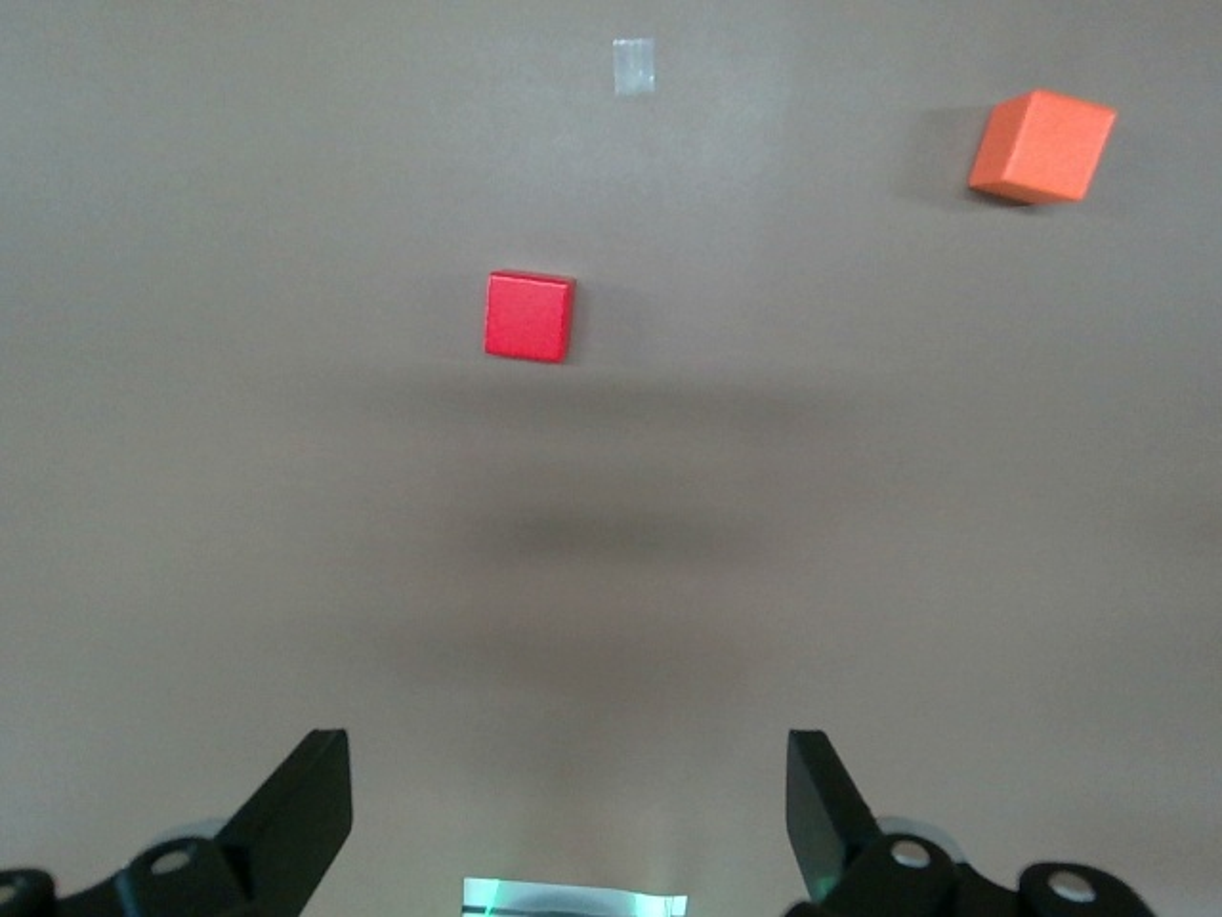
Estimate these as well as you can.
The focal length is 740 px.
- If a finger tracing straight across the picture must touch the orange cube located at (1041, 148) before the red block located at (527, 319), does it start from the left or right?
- right
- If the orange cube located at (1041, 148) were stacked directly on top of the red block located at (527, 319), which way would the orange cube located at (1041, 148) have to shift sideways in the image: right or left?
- left
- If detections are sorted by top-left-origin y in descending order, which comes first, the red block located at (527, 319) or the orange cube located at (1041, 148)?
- the red block
